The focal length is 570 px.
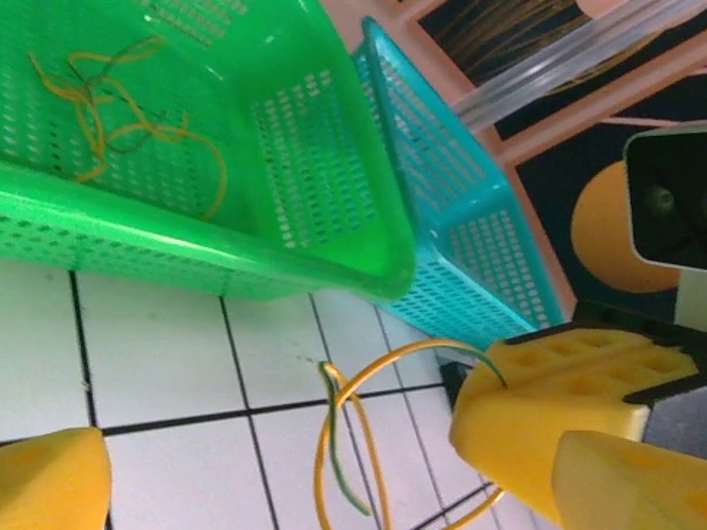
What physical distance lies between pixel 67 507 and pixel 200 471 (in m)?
0.21

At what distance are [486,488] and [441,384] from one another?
4.11 inches

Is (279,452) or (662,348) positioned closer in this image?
(662,348)

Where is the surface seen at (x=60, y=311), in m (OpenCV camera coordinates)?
(-0.132, 0.021, 0.249)

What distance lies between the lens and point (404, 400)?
48.9 centimetres

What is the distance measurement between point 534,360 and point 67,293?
0.674 feet

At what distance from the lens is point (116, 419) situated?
0.25 m

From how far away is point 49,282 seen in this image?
0.25 metres

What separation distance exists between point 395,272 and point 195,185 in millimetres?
140

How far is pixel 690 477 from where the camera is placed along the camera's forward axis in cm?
7.7

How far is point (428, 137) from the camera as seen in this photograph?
64.0 centimetres

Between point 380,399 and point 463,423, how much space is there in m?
0.33

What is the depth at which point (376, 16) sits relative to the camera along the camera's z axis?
638 mm

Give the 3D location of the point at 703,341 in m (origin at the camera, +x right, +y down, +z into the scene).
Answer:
(0.096, 0.021, 0.161)

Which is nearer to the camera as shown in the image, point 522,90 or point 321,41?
point 321,41

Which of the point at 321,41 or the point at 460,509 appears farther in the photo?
the point at 460,509

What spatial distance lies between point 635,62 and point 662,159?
28.16 inches

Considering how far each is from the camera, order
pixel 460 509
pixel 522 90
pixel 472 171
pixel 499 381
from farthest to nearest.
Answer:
pixel 522 90, pixel 472 171, pixel 460 509, pixel 499 381

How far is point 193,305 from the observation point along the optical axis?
0.32 meters

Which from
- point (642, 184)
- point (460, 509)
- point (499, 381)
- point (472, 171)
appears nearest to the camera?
point (499, 381)

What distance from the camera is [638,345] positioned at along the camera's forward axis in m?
0.16

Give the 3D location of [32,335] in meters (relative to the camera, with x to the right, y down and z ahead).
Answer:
(-0.135, 0.030, 0.233)

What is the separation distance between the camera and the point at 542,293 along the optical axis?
26.46 inches
